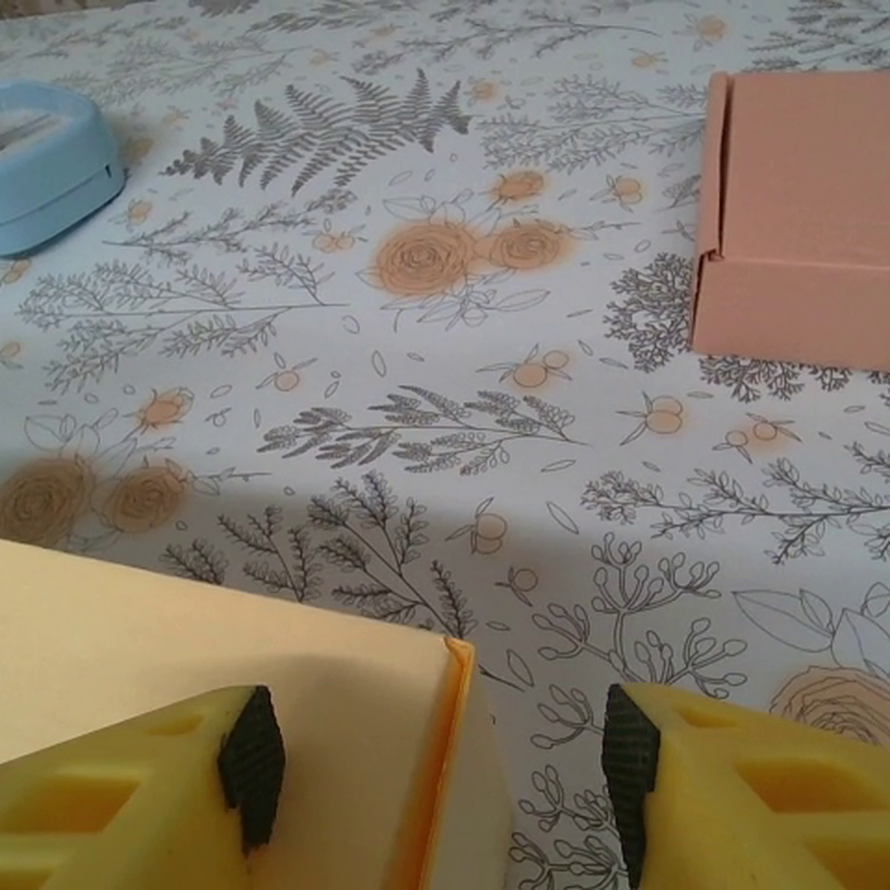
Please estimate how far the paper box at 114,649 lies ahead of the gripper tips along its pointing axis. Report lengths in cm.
1.5 cm

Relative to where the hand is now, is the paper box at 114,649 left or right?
left

